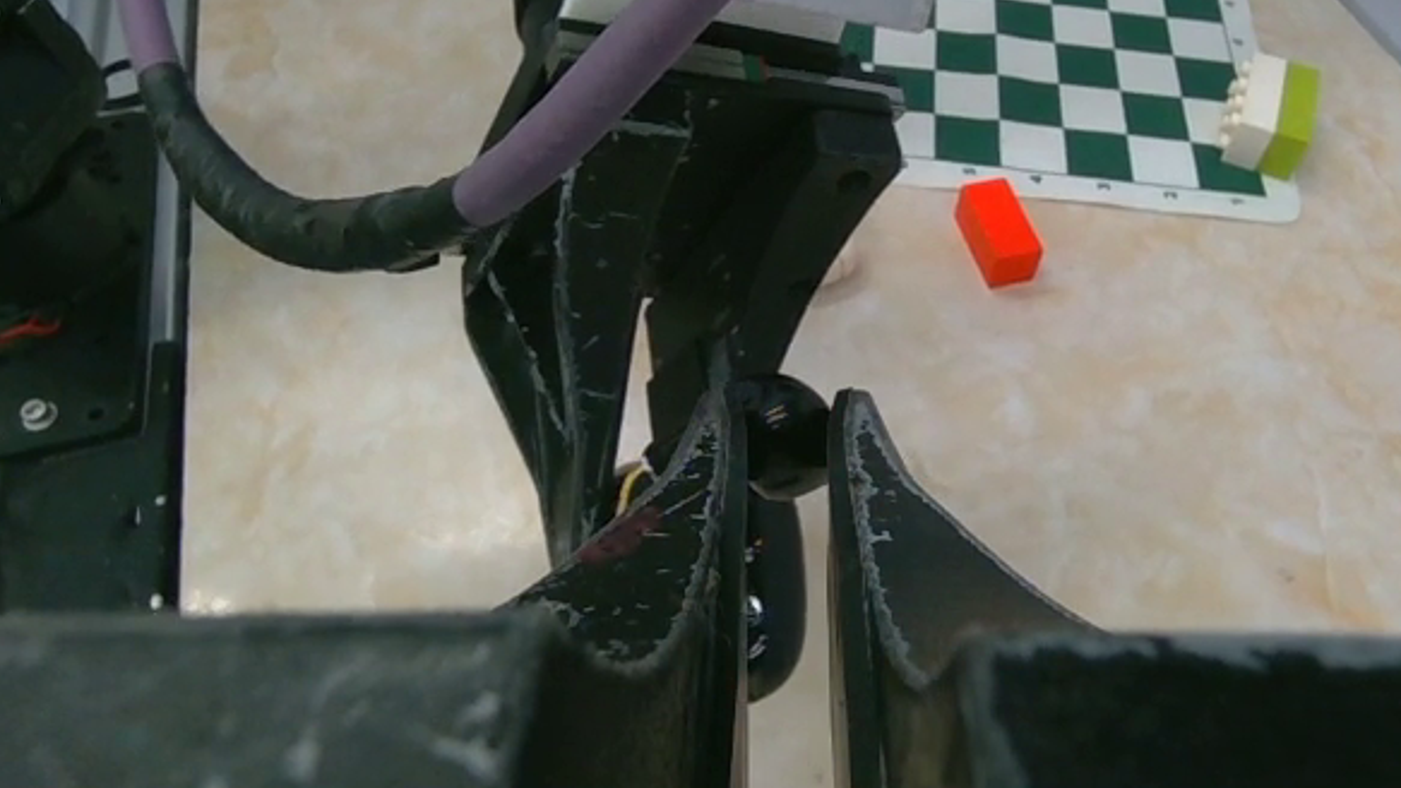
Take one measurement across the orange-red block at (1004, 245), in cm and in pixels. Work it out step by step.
Actual size ≈ 5.5 cm
Opposite edges: (976, 184), (1022, 282)
Size in the image = √((1022 - 976)² + (282 - 184)²) = 108 px
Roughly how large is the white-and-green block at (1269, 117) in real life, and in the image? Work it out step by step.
Actual size ≈ 6.7 cm
Opposite edges: (1255, 169), (1285, 60)
Size in the image = √((1285 - 1255)² + (169 - 60)²) = 113 px
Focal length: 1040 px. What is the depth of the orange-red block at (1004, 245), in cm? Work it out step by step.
Depth = focal length · actual size / size in the image = 1040 · 5.5 / 108 = 53.0 cm
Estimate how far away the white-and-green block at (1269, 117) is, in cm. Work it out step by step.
Depth = focal length · actual size / size in the image = 1040 · 6.7 / 113 = 61.7 cm
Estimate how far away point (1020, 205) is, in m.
0.561
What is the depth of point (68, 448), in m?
0.436
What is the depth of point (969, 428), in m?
0.478
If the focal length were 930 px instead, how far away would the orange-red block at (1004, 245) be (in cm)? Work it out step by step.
Depth = focal length · actual size / size in the image = 930 · 5.5 / 108 = 47.4 cm
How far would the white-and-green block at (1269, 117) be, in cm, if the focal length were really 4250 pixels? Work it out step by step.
Depth = focal length · actual size / size in the image = 4250 · 6.7 / 113 = 252.0 cm
